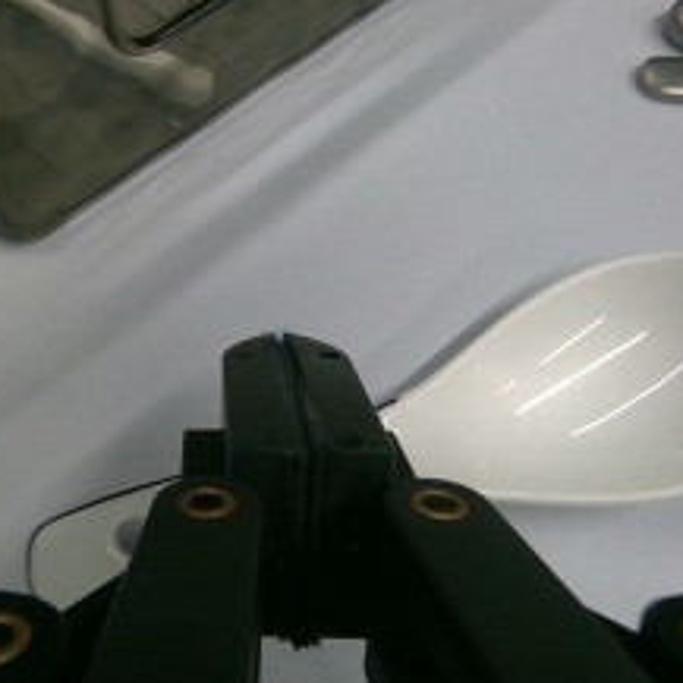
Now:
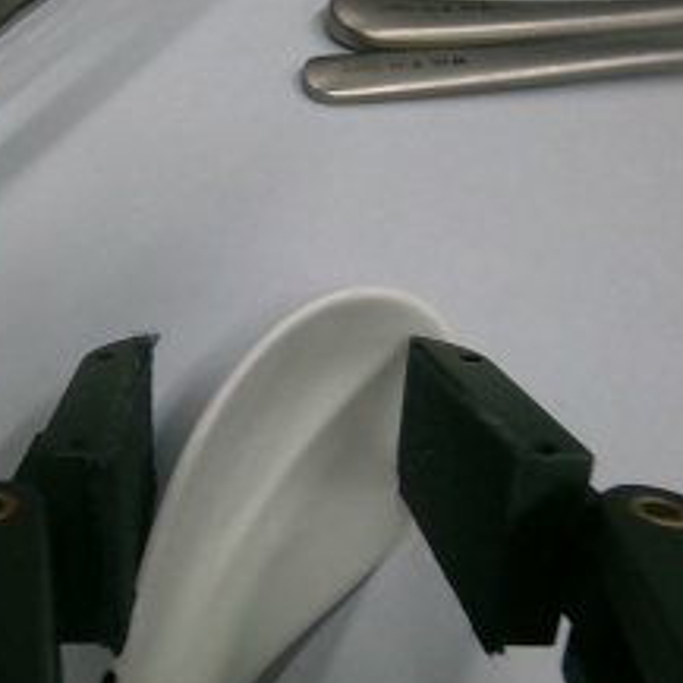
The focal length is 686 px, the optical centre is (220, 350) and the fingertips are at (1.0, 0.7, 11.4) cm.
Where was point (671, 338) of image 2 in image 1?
out of view
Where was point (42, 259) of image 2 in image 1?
[400, 200]
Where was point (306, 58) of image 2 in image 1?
[645, 58]
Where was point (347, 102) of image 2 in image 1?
out of view
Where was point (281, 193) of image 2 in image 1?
[613, 175]
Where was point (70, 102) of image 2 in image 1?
[425, 79]
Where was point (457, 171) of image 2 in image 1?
out of view
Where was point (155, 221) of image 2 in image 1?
[496, 183]
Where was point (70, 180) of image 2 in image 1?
[424, 142]
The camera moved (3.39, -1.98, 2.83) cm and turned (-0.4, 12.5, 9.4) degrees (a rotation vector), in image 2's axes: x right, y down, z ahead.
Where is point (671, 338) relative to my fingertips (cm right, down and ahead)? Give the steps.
Same point in image 1: out of view, so can't triangulate
Depth ≈ 13.4 cm
Right of the camera = (x - centre x) · depth / focal length = (671 - 220) · 13.4 / 686 = 8.8 cm
Down from the camera = (y - centre y) · depth / focal length = (338 - 350) · 13.4 / 686 = -0.2 cm
From the fingertips = (right, down, depth) - fingertips = (8.8, -0.2, 13.4) - (1.0, 0.7, 11.4) = (7.8, -0.9, 2.0) cm
Between the fingers? no
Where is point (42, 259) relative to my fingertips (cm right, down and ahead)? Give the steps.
Same point in image 1: (400, 200)
Lens distortion: small
Corrected for the turn = (400, 200) rotated by (0.4, -12.5, -9.4) degrees = (221, 185)
Parallax in x = 221 - 42 = 179 px
Pixels from centre = 221 - 220 = 1 px
Depth = (focal length · move right - pixels from centre · move ahead) / parallax = (686 · 3.39 - 1 · 2.83) / 179 = (2325.54 - 2.83) / 179 = 2322.71 / 179 = 13.0 cm
Right of the camera = (x - centre x) · depth / focal length = (42 - 220) · 13.0 / 686 = -3.4 cm
Down from the camera = (y - centre y) · depth / focal length = (259 - 350) · 13.0 / 686 = -1.7 cm
From the fingertips = (right, down, depth) - fingertips = (-3.4, -1.7, 13.0) - (1.0, 0.7, 11.4) = (-4.4, -2.4, 1.6) cm
Between the fingers? no
